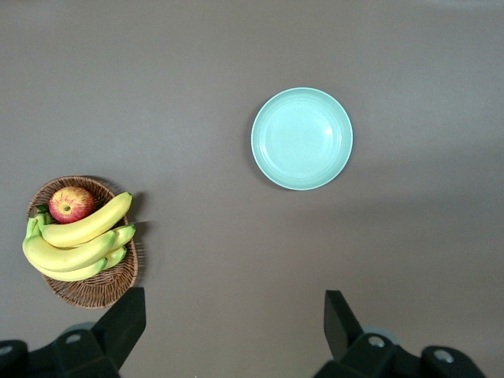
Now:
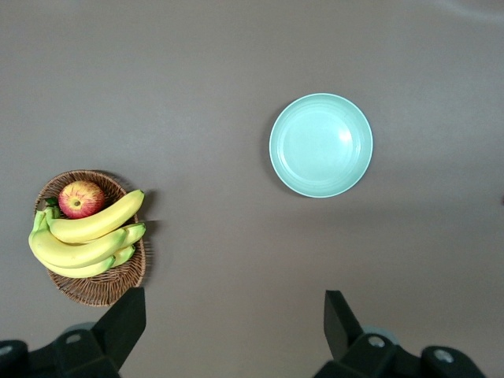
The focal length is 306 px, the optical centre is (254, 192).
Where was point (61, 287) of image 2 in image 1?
[57, 292]
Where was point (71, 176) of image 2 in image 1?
[60, 182]
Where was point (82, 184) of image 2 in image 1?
[71, 190]
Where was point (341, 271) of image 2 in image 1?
[330, 261]
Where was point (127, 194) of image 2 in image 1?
[115, 197]
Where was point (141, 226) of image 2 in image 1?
[130, 227]
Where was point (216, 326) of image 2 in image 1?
[211, 322]
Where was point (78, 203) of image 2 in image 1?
[68, 208]
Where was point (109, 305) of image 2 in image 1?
[105, 306]
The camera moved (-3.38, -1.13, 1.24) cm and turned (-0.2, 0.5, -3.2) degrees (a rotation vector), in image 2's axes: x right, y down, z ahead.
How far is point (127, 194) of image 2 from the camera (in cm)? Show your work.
Match in image 1: (115, 197)
Lens distortion: small
With the camera's turn undone = (115, 197) rotated by (0.2, -0.5, 3.2) degrees = (112, 188)
Shift in x = 112 - 127 = -15 px
Pixels from centre = 112 - 254 = -142 px
Depth = (focal length * move right - pixels from centre * move ahead) / shift = (306 * (-3.38) - (-142) * 1.24) / (-15) = (-1034.28 - (-176.08)) / (-15) = -858.2 / (-15) = 57.2 cm
